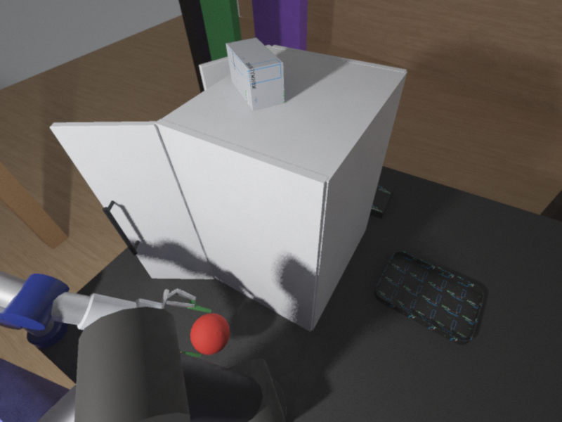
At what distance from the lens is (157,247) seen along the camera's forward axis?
78.2cm

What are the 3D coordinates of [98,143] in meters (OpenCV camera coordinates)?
(-0.324, -0.121, 0.547)

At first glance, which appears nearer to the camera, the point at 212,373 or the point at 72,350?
the point at 212,373

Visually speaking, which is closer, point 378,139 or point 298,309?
point 378,139

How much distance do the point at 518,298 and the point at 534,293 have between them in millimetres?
53

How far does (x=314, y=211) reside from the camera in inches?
17.82

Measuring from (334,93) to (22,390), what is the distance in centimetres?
90.2

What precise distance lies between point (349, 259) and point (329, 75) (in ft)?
1.677

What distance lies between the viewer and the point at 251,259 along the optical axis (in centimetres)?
67.9

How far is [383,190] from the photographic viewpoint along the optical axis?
42.16 inches

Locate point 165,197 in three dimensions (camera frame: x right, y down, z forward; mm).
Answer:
(-242, -29, 644)

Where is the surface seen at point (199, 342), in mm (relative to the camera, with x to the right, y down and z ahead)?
(-167, 269, 628)

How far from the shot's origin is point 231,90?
1.939 ft

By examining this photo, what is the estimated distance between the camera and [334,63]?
0.655m

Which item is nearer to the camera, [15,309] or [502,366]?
[15,309]

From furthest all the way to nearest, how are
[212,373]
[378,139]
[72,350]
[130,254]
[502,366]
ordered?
[130,254] > [72,350] > [502,366] > [378,139] > [212,373]

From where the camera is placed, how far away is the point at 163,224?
2.335 ft

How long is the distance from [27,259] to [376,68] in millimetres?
2423

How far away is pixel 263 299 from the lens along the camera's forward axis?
0.801m

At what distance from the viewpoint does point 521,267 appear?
2.888 feet

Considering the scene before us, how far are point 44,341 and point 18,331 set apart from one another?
134.0 centimetres

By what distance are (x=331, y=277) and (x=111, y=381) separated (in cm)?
52.3

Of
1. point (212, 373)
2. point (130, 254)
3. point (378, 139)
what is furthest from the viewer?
point (130, 254)
